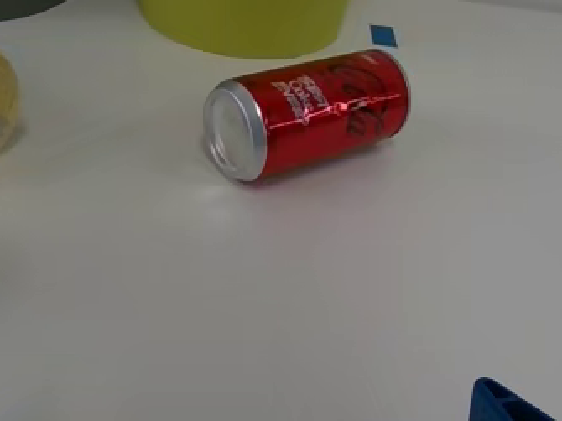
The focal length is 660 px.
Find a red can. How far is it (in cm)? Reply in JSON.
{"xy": [247, 129], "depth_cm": 31.5}
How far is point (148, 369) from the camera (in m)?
0.248
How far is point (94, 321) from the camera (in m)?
0.263
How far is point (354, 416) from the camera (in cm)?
24.3
